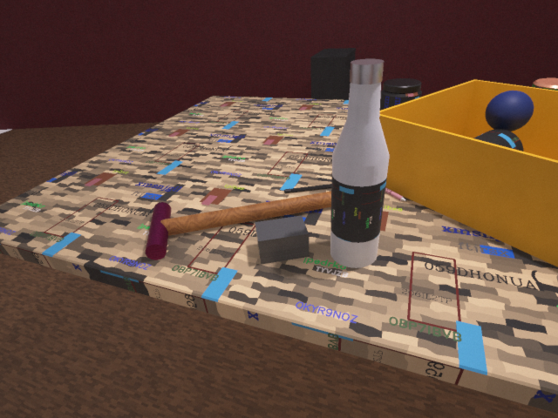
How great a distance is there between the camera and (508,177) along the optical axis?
0.393 meters

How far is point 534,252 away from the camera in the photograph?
1.315 feet

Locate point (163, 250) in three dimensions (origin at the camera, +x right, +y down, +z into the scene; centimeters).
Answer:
(-15.4, 5.5, 43.8)

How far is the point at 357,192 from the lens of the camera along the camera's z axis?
1.141ft

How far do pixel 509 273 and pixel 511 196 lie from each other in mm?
92

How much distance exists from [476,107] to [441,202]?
323 mm

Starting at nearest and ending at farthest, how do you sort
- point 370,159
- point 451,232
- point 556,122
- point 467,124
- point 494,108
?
point 370,159
point 451,232
point 494,108
point 556,122
point 467,124

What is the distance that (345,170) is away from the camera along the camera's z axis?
0.341 metres

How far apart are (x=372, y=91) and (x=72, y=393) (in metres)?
1.346

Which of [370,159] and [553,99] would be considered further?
[553,99]

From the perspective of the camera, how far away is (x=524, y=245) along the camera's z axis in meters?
0.407

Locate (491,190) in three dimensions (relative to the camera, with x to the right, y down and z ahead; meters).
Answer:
(0.268, -0.024, 0.416)

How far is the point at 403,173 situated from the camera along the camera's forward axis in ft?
1.706

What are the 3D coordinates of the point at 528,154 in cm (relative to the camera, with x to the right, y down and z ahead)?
(28.0, -6.1, 36.8)

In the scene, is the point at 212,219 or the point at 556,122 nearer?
the point at 212,219

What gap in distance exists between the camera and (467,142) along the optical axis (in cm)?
41.8

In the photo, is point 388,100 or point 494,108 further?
point 388,100

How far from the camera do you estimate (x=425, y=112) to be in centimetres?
60.2

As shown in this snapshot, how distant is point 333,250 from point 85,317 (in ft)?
4.519

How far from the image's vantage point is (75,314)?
1403 millimetres

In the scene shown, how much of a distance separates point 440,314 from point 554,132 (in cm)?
47.0

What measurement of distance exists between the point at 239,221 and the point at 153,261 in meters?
0.130

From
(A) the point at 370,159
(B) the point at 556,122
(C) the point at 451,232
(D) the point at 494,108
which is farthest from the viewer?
(B) the point at 556,122
